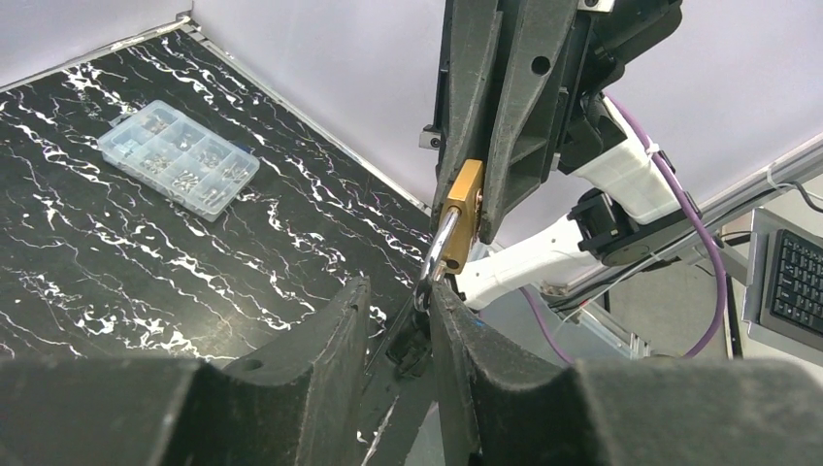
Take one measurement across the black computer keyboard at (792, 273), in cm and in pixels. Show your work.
Physical span ~ 13.1 cm
Endpoints: (792, 232), (792, 322)
Apparent span = 322 - 232 = 90 px
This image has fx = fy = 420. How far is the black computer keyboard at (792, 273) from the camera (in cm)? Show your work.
Depth = focal length * physical span / apparent span = 420 * 13.1 / 90 = 61.1 cm
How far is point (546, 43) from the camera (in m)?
0.18
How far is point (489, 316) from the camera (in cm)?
83.0
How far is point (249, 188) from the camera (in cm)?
74.2
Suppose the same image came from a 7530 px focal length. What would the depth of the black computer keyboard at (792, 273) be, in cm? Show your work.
Depth = focal length * physical span / apparent span = 7530 * 13.1 / 90 = 1096.0 cm
